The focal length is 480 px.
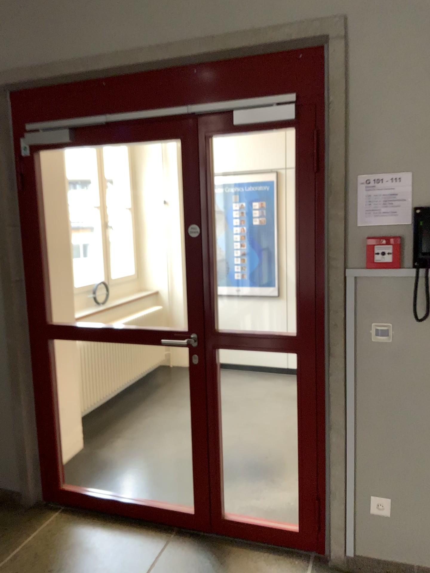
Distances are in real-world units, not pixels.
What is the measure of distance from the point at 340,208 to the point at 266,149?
2878 millimetres

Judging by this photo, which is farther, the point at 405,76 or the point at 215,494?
the point at 215,494

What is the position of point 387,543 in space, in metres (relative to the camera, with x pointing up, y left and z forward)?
(-1.21, -0.80, 2.21)

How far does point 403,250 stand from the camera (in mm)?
2018

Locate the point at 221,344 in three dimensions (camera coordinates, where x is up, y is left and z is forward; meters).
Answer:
(-0.33, -0.04, 2.44)

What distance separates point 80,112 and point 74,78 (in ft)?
0.54

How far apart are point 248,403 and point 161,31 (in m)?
3.14

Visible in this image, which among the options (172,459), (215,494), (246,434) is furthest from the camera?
(246,434)

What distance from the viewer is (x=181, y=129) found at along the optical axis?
7.65 ft

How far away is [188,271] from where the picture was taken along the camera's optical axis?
240cm

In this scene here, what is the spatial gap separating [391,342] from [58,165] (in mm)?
2362

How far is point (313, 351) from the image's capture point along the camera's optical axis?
2.25 m

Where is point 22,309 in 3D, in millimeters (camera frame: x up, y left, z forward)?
(-164, 1097, 2754)

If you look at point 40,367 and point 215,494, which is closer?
point 215,494

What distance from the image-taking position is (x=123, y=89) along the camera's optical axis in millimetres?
2416

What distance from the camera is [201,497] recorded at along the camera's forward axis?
2539 mm

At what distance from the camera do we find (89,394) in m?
3.98

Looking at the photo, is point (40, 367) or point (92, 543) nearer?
point (92, 543)

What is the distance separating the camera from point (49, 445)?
2.84m

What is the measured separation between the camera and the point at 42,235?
2.70 metres

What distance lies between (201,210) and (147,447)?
199 centimetres

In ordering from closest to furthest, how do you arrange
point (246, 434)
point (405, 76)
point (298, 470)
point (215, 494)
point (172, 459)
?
point (405, 76), point (298, 470), point (215, 494), point (172, 459), point (246, 434)

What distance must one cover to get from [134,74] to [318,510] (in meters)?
2.31
